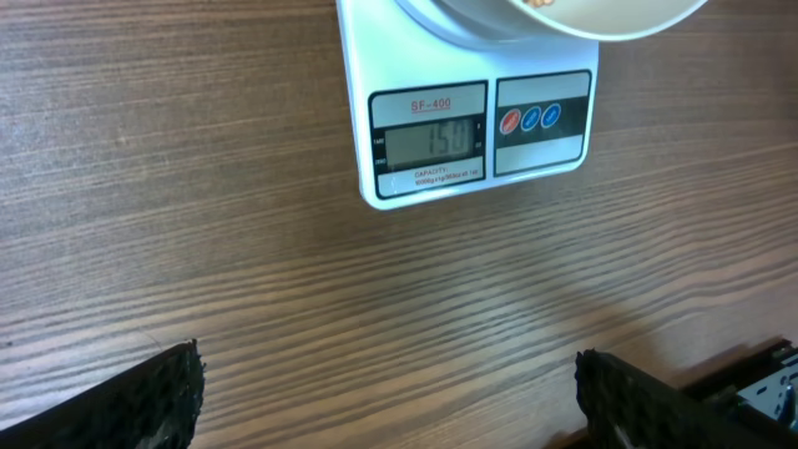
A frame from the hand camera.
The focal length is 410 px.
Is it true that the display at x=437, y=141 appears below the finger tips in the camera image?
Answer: No.
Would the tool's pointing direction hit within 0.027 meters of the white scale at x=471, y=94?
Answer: No
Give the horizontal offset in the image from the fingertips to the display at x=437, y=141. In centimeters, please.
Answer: 2.0 centimeters to the right or so.
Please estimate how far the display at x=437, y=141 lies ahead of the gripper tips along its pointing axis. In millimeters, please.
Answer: 143 millimeters from the fingertips.
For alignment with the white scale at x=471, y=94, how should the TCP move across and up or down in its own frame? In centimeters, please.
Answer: Move the gripper 3.8 centimeters to the right and 4.0 centimeters up.
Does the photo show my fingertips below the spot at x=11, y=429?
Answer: No.
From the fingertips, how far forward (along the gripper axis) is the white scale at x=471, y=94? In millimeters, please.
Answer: 151 millimeters more.
